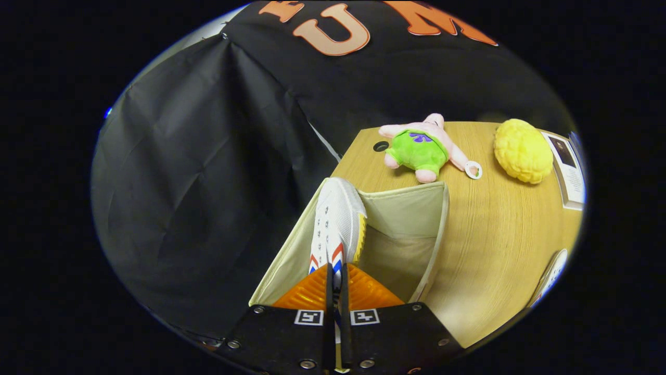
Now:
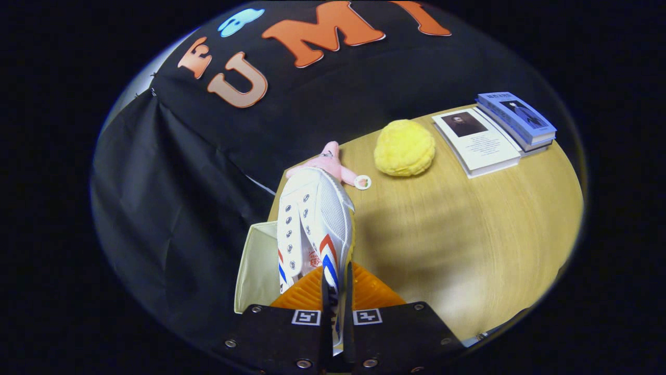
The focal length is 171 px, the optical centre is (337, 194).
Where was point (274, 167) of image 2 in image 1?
[346, 126]
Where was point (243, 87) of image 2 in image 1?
[338, 35]
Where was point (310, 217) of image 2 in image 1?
moved
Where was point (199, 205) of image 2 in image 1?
[248, 148]
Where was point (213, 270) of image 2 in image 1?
[238, 223]
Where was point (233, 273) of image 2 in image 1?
[261, 231]
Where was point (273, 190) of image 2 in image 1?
[337, 153]
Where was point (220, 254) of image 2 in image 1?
[254, 207]
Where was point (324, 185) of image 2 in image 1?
moved
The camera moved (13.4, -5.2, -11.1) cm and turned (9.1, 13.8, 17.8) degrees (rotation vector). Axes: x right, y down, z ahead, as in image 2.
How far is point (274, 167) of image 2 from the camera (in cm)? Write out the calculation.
In image 1: (346, 126)
Lens distortion: too large to triangulate
Depth ≈ 96.8 cm
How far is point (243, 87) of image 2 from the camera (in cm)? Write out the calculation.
In image 1: (338, 35)
Lens distortion: too large to triangulate
Depth ≈ 52.2 cm
